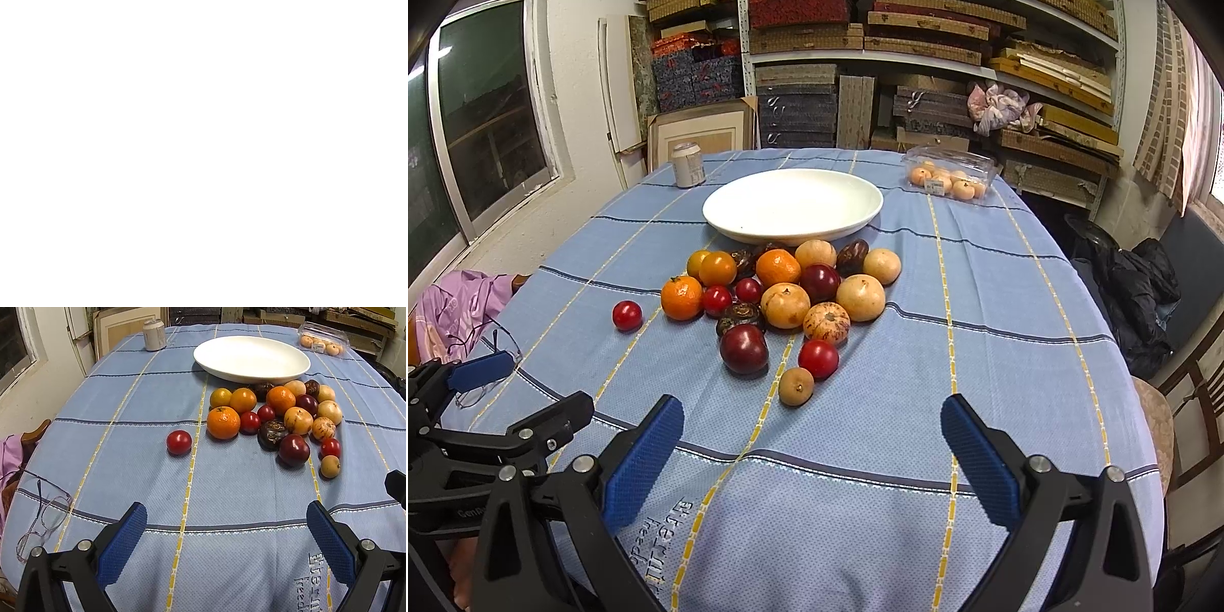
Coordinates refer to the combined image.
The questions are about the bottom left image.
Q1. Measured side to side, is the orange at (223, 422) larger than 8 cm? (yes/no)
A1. No.

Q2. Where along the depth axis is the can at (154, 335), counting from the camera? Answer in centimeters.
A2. 46.8 cm.

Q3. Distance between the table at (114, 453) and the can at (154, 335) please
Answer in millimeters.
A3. 387 mm.

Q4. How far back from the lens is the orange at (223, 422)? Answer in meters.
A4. 0.257 m.

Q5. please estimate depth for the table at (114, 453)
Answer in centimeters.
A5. 25.9 cm.

